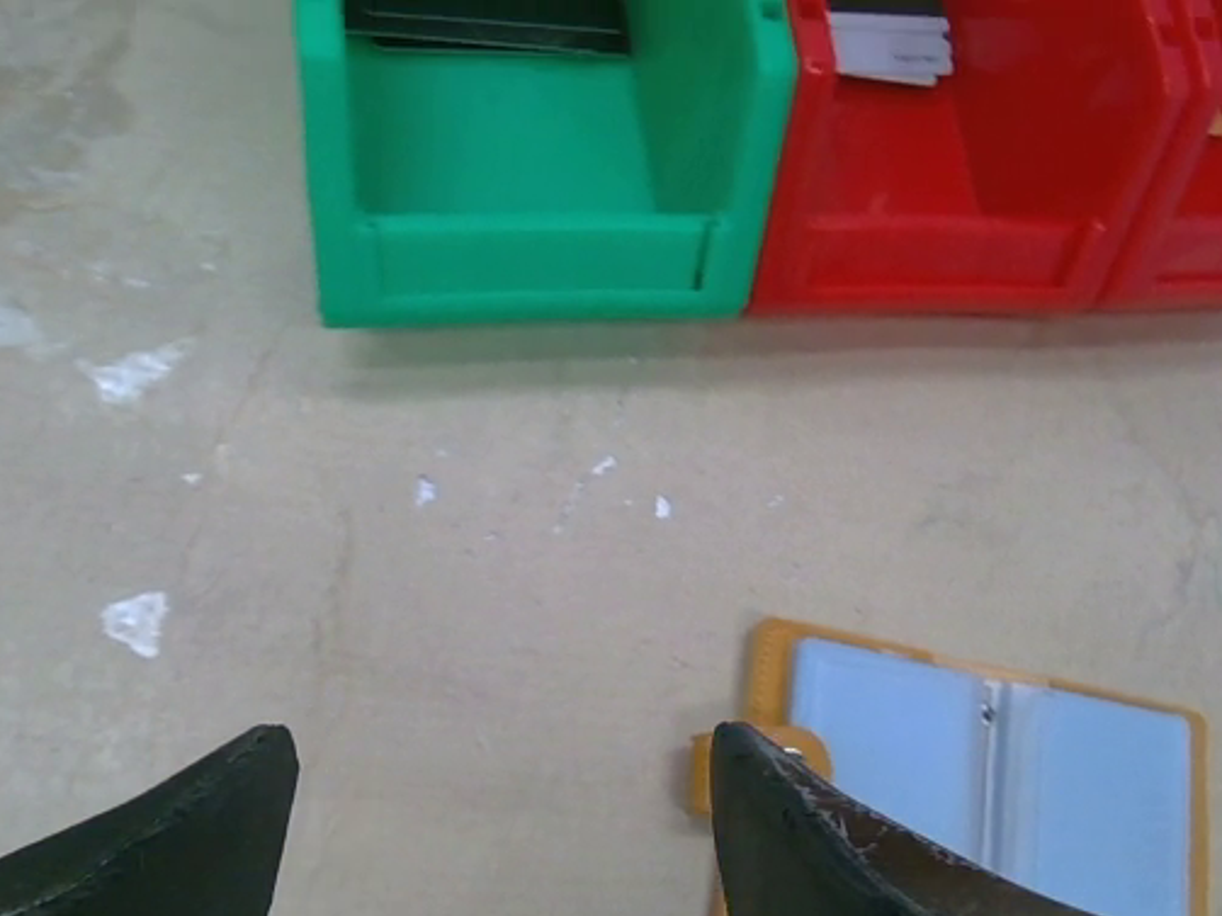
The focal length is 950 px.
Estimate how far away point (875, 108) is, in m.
0.331
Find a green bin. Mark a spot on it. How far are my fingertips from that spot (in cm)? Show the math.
Where the fingertips would meet: pixel (499, 748), depth ≈ 14.8 cm
Green bin: pixel (494, 185), depth ≈ 29.5 cm
Forward = object depth - fingertip depth = 29.5 - 14.8 = 14.7 cm
Right of the fingertips ≈ -1.0 cm
Down from the fingertips ≈ -15.1 cm
Distance = √(forward² + right² + down²) = √(14.7² + (-1.0)² + (-15.1)²) = 21.1 cm
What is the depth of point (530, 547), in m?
0.275
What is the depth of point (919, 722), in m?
0.278
